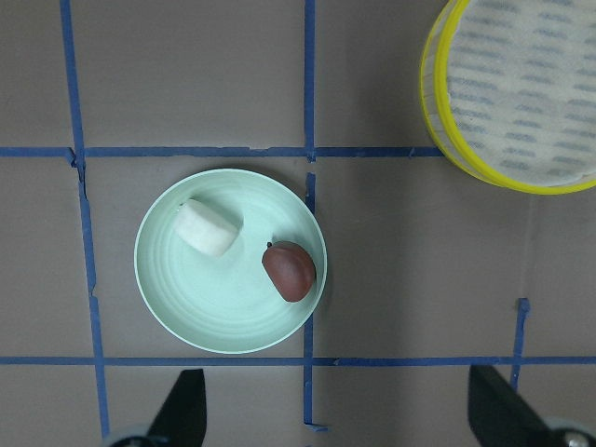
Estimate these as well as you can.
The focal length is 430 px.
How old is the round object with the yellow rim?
Can't tell from the photo.
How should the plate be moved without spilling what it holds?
Keep it level and move it slowly so the items don't slide off.
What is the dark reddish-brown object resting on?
It is resting on a pale green round plate.
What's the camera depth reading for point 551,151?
42.7 centimeters
